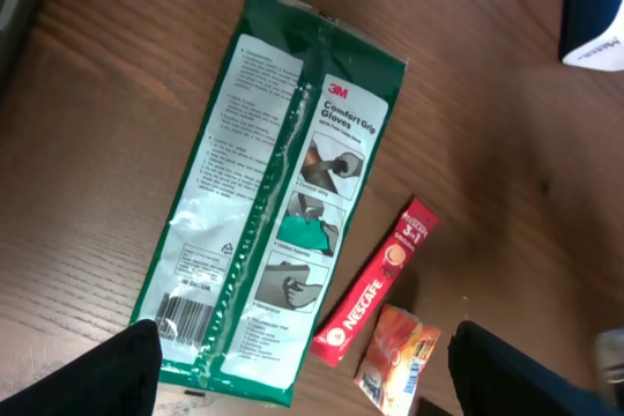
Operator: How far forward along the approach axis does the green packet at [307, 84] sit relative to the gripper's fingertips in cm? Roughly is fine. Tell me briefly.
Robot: Still 22 cm.
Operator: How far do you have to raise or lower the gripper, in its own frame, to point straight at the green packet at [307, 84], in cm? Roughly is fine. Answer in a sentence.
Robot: It's 3 cm up.
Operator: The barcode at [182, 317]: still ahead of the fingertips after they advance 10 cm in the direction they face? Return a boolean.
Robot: True
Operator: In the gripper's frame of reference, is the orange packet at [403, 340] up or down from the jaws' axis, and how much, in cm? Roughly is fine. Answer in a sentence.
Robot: It's 14 cm down.
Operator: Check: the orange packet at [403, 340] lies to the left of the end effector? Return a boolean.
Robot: False
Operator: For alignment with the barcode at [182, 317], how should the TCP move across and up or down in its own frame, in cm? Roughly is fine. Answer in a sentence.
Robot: It's 9 cm left and 12 cm down in the gripper's frame.
